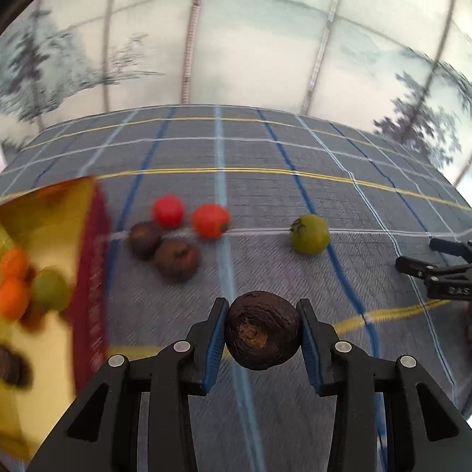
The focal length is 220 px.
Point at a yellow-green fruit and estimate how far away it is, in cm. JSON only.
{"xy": [309, 233], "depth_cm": 18.9}
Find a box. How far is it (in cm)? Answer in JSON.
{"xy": [93, 276], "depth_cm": 12.7}
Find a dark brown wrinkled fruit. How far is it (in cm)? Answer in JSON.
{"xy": [262, 332], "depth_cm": 9.6}
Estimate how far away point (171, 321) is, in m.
0.145
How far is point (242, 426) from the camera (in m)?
0.107
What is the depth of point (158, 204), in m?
0.184
